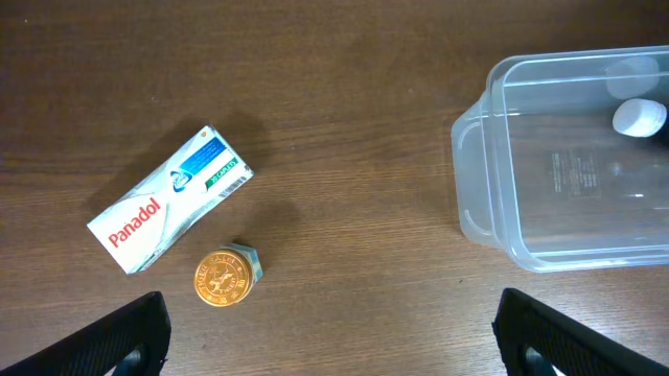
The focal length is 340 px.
If each half of the frame held a separate inventory, which half's inventory, left or right, would be missing the white Panadol box located at x=142, y=224? -> Right.
Suppose the white Panadol box located at x=142, y=224 gets flicked horizontally so it crosses the whole picture before leaving. Does it go right or left? -> Right.
After a vertical flip (top swapped with bottom), which half of the image would the container located at x=562, y=181 be in, left or right? -> Right.
